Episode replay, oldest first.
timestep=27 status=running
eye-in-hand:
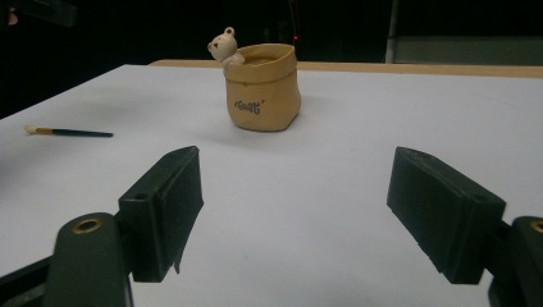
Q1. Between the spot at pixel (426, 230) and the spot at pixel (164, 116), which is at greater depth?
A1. the spot at pixel (164, 116)

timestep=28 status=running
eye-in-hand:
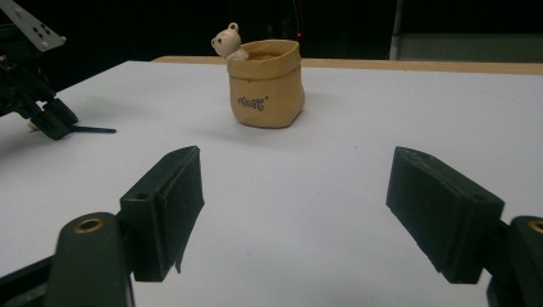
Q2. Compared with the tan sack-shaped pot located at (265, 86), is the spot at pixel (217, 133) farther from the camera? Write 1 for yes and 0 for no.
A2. 1

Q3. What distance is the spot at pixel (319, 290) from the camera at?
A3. around 0.16 meters

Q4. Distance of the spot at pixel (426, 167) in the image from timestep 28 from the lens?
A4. around 0.08 meters

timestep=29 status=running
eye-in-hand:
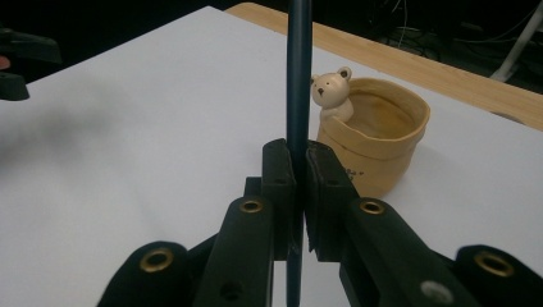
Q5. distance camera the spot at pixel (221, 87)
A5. around 0.38 meters

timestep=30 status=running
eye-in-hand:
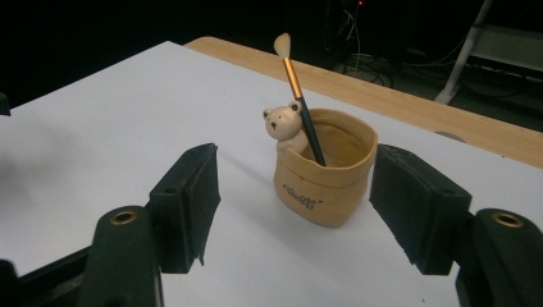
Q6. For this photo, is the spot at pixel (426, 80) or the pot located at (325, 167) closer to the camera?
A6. the pot located at (325, 167)

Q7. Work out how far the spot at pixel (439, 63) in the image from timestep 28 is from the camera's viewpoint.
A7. around 0.43 meters

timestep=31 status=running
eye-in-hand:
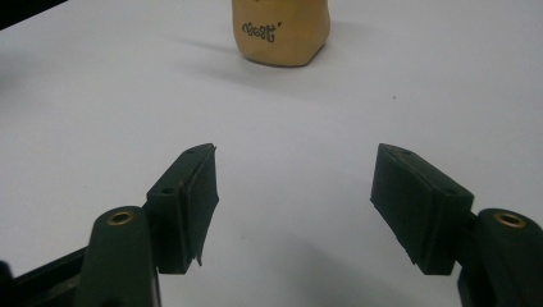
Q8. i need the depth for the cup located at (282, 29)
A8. around 0.21 meters

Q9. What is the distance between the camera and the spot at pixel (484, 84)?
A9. around 0.19 meters

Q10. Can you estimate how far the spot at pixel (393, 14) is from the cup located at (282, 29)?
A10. around 0.14 meters

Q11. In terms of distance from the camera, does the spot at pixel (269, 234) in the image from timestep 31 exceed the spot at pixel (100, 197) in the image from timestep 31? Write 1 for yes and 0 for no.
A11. 0

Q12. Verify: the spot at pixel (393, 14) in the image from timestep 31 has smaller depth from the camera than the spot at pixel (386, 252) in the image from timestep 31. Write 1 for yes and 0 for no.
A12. 0

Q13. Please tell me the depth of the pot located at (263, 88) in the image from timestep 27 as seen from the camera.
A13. around 0.27 meters

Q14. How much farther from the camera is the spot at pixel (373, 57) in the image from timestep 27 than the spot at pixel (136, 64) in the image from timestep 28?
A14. 1.00 meters

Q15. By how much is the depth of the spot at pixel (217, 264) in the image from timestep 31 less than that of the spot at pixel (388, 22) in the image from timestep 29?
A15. 1.58 meters

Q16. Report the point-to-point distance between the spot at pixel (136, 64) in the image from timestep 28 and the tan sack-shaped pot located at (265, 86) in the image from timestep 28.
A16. around 0.47 meters

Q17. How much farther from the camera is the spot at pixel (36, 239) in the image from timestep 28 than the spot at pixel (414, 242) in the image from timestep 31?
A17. 0.15 meters

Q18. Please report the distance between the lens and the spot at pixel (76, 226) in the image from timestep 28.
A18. around 0.06 meters

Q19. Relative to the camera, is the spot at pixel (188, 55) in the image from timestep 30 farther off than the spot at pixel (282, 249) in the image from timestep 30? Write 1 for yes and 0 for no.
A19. 1

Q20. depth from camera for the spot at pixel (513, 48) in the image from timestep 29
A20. around 1.25 meters

